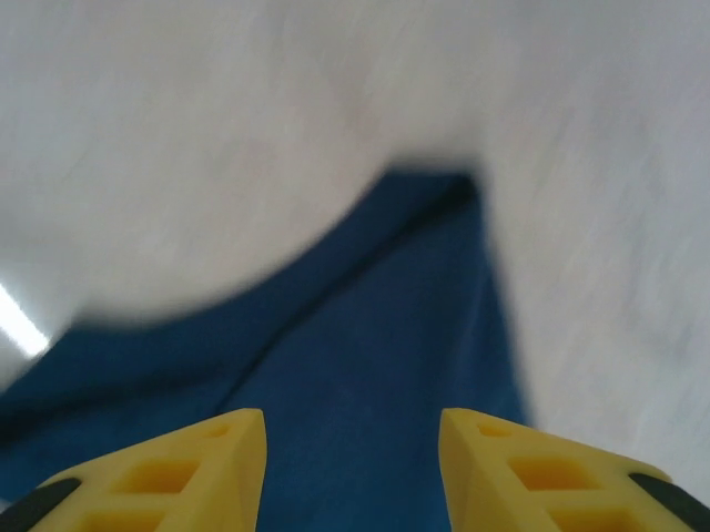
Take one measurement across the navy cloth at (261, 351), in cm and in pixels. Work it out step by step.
Actual size ≈ 20.4 cm
Opposite edges: (47, 354), (509, 349)
Apparent size = √((509 − 47)² + (354 − 349)²) = 462 px
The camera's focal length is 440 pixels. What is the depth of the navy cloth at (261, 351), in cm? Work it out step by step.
Distance = focal length × actual size / apparent size = 440 × 20.4 / 462 = 19.4 cm
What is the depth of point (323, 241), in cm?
18.4
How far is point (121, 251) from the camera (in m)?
0.167
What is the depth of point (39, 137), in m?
0.152
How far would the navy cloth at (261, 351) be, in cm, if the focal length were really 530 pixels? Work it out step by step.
Distance = focal length × actual size / apparent size = 530 × 20.4 / 462 = 23.4 cm
